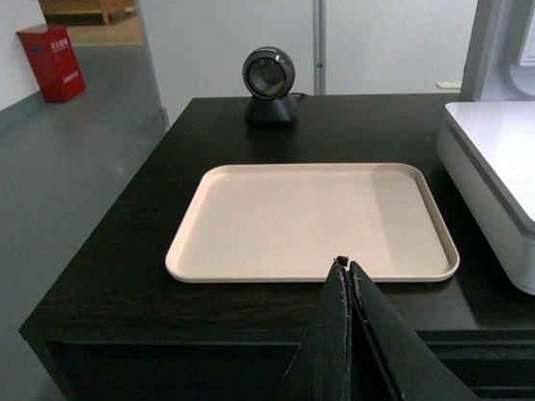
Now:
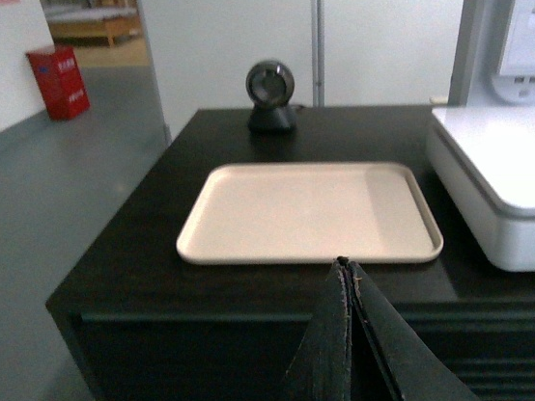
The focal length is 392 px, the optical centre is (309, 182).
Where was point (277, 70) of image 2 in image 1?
[276, 58]
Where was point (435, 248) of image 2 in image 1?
[450, 265]
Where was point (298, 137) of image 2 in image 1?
[299, 130]
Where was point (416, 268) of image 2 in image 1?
[430, 288]
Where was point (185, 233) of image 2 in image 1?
[176, 246]
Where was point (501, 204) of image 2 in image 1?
[528, 222]
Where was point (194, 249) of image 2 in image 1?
[185, 265]
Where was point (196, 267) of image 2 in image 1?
[188, 286]
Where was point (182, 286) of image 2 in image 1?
[171, 309]
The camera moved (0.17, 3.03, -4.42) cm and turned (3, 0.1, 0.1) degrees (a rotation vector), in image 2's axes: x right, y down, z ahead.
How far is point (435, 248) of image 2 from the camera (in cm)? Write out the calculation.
Same point in image 1: (450, 265)
Lens distortion: small
With the camera's turn undone = (450, 265) rotated by (-3, -0.1, -0.1) degrees = (451, 286)
Parallax in y = 286 - 248 = 38 px
Pixels from centre = 286 - 182 = 104 px
Depth = (focal length × move down - pixels from centre × move ahead) / parallax = (392 × 3.03 - 104 × (-4.42)) / 38 = (1187.76 - (-459.68)) / 38 = 1647.44 / 38 = 43.4 cm
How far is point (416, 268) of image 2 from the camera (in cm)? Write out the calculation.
Same point in image 1: (430, 288)
Lens distortion: small
With the camera's turn undone = (430, 288) rotated by (-3, -0.1, -0.1) degrees = (431, 310)
Parallax in y = 310 - 268 = 42 px
Pixels from centre = 310 - 182 = 128 px
Depth = (focal length × move down - pixels from centre × move ahead) / parallax = (392 × 3.03 - 128 × (-4.42)) / 42 = (1187.76 - (-565.76)) / 42 = 1753.52 / 42 = 41.8 cm
